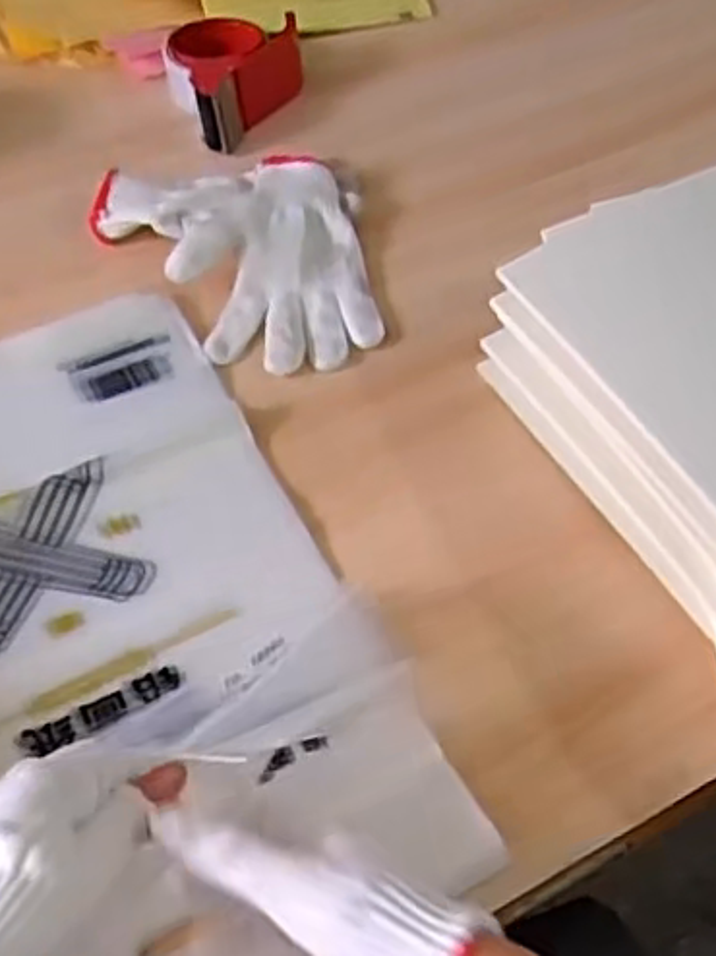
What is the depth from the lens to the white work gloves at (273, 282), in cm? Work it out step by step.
Opposite edges: (96, 240), (359, 240)
Actual size across the view ≈ 19.6 cm
Size in the image = 359 - 96 = 263 px
Focal length ≈ 1110 px
Distance = focal length * actual size / size in the image = 1110 * 19.6 / 263 = 82.7 cm
